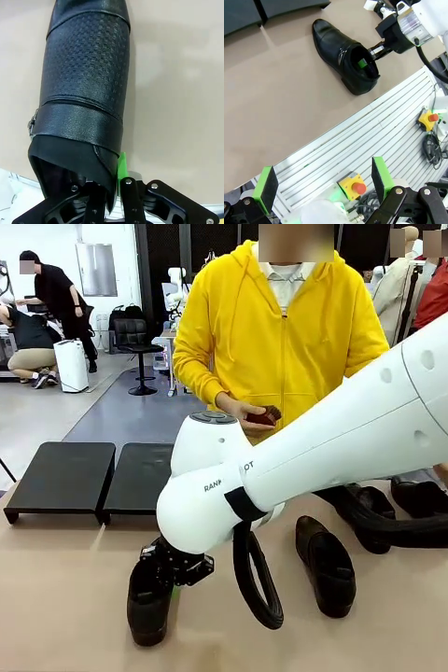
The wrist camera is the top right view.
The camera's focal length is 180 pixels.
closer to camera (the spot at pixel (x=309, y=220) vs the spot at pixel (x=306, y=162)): The spot at pixel (x=309, y=220)
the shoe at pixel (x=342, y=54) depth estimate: 45.2 cm
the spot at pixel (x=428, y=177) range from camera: 80.2 cm
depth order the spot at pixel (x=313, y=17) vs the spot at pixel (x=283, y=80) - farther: The spot at pixel (x=313, y=17)
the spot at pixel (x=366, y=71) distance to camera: 47.7 cm
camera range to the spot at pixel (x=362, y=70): 47.5 cm
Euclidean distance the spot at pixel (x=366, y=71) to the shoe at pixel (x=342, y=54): 8.1 cm
